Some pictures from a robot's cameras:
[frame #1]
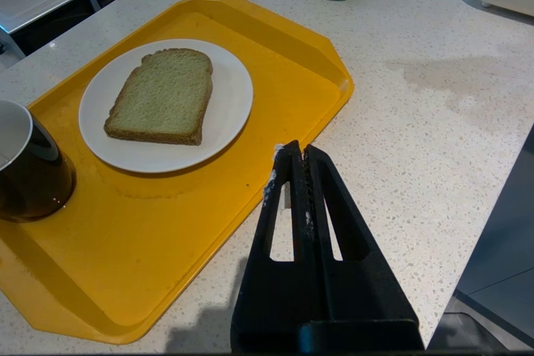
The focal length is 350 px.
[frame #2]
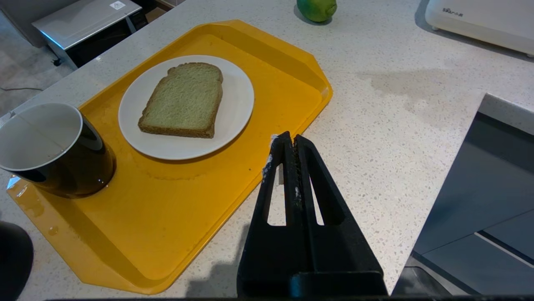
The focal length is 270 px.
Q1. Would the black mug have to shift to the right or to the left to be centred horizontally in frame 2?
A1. right

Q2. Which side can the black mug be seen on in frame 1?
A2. left

